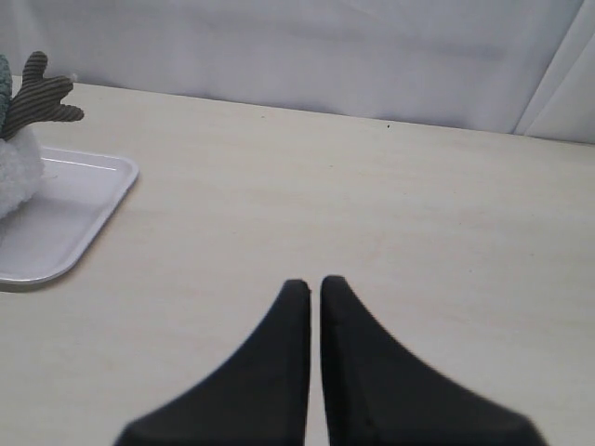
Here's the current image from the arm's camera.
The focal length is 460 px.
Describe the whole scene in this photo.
A pale wooden tabletop, mostly bare, stands in front of a light-coloured backdrop. At the left edge is a shallow light tray with a partly visible fluffy white plush item on it, which has a dark striped, twig-like arm and a bit of teal. Two dark gripper fingers point in from the bottom of the view.
What's the distance from my viewpoint to the snowman located at <14, 171>? (Unit: cm) Roughly is fine.
Roughly 37 centimeters
Estimate depth: the spot at pixel <278, 177>. (Unit: cm) Roughly is fine.
Roughly 53 centimeters
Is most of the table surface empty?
Yes, most of it is bare.
Is the spot at pixel <421, 243> more remote from the camera than the spot at pixel <495, 109>? Yes or no?
No
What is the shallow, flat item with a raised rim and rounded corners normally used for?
Holding or carrying things
